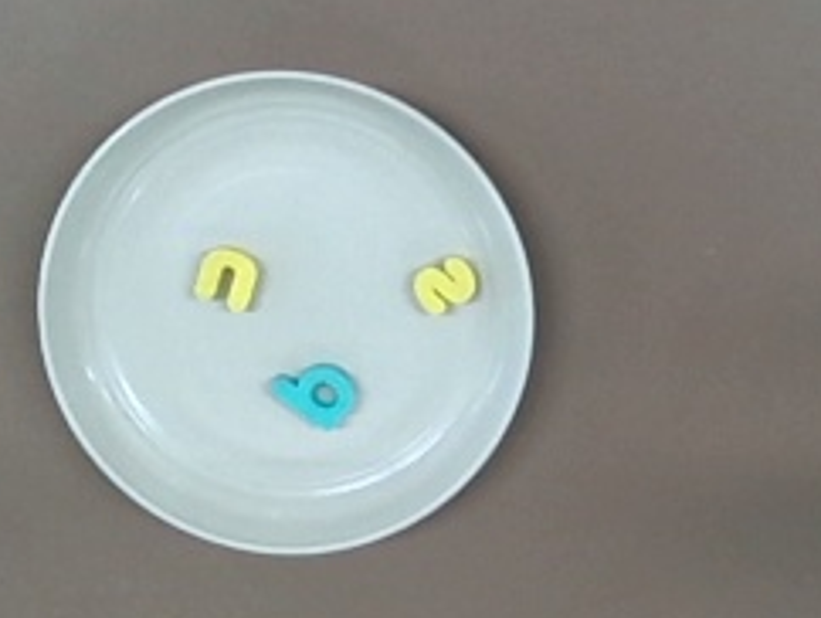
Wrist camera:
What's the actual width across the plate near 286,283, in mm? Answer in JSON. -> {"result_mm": 199}
